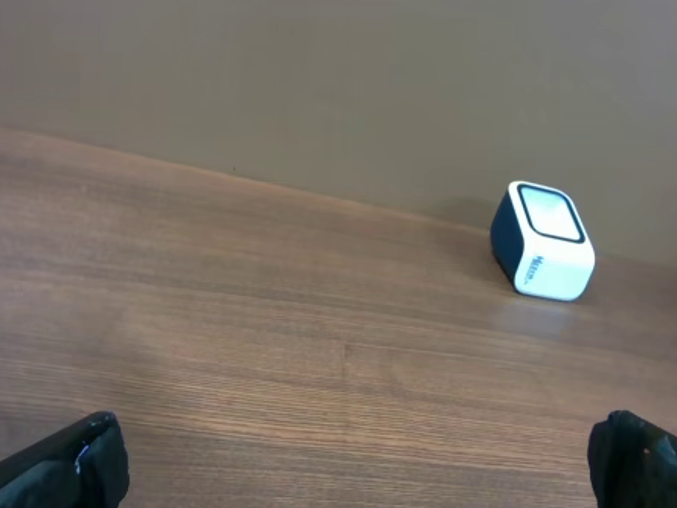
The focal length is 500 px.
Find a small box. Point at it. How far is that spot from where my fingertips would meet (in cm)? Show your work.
Where the fingertips would meet: at (360, 438), depth ≈ 9.5 cm
Small box: at (539, 238), depth ≈ 52.3 cm
Forward = object depth - fingertip depth = 52.3 - 9.5 = 42.8 cm
Right of the fingertips ≈ 18.4 cm
Down from the fingertips ≈ -6.0 cm
Distance = sqrt(forward^2 + right^2 + down^2) = sqrt(42.8^2 + 18.4^2 + (-6.0)^2) = 47.0 cm
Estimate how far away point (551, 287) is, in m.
0.538
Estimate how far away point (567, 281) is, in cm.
53.7
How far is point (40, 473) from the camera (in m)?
0.072
